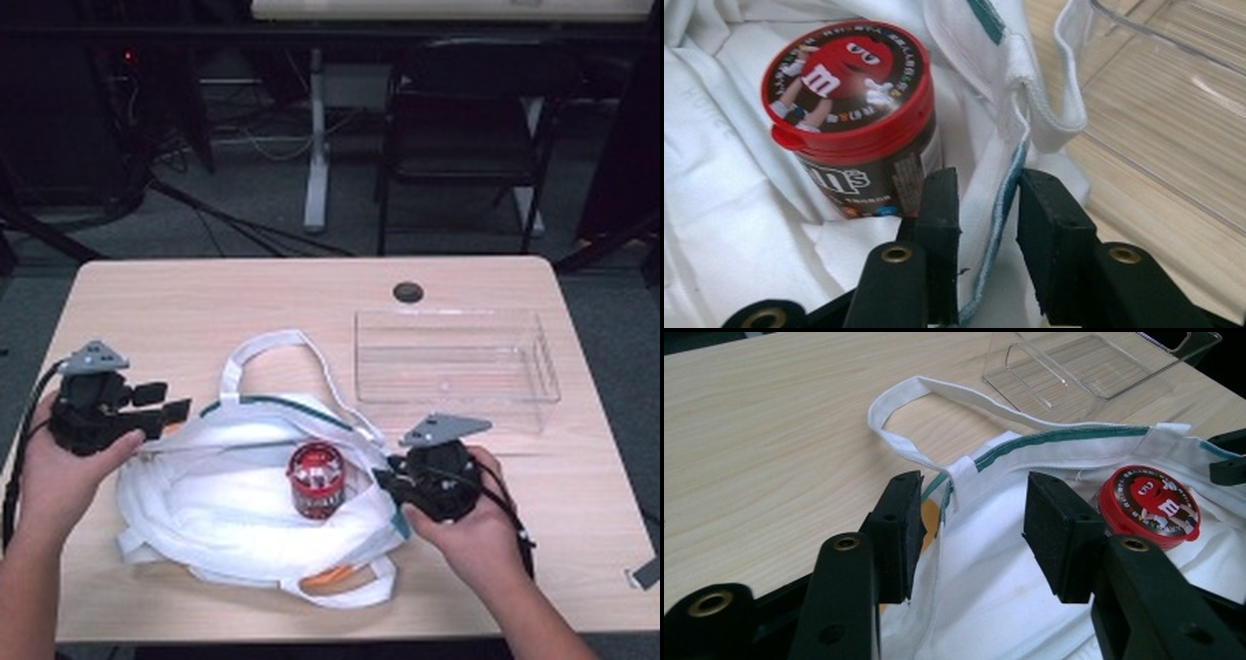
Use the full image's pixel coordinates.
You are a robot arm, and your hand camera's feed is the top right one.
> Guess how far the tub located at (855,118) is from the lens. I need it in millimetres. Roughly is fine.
124
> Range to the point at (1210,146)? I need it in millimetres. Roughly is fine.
198
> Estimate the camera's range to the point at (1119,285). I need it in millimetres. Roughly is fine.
60
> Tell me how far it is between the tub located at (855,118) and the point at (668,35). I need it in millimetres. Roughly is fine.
211
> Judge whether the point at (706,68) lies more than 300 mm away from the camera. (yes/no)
No
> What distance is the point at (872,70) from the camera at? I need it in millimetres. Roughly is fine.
135
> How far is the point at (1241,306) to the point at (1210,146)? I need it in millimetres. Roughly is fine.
85
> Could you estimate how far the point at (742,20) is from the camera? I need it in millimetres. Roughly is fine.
276
